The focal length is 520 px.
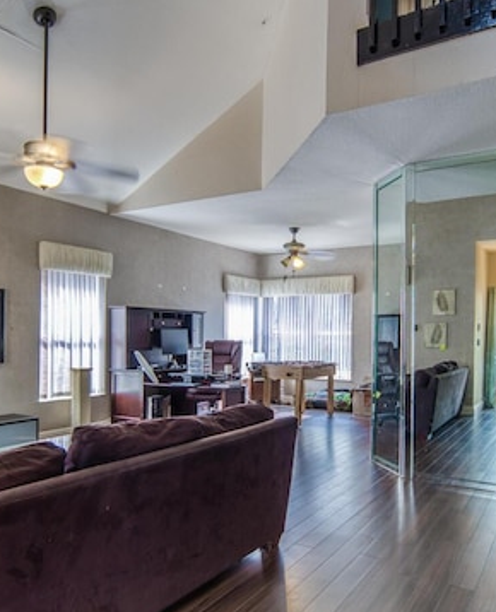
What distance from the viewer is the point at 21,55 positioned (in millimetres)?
4036

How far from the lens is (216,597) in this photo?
226 centimetres

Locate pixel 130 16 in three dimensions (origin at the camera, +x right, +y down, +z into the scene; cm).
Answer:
(-79, -195, 394)

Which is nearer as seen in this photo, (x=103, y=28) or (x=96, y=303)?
(x=103, y=28)

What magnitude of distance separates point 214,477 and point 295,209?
4220 millimetres

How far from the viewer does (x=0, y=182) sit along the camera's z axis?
214 inches

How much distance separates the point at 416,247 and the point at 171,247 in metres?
3.91

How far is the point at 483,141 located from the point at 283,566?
127 inches

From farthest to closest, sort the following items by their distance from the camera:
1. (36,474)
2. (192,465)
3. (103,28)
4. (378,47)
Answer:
(103,28) → (378,47) → (192,465) → (36,474)

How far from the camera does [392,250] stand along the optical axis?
4730 mm

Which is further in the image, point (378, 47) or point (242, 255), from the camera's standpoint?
point (242, 255)

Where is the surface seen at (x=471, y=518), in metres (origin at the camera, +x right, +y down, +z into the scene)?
(1.51, 1.46, 3.25)

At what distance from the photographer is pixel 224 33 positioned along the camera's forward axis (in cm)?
442

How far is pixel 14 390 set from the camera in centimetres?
538

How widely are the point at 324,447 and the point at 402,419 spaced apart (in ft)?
4.15

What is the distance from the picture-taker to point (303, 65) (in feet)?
12.5

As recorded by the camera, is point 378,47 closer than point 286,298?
Yes

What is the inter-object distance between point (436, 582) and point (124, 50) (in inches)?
164

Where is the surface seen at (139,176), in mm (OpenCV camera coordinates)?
(-1158, -1326, 5939)

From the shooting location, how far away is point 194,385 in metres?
6.26

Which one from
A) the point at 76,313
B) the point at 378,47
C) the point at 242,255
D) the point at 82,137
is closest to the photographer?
the point at 378,47

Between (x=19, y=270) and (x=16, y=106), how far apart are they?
169 centimetres

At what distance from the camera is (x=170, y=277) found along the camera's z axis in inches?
292
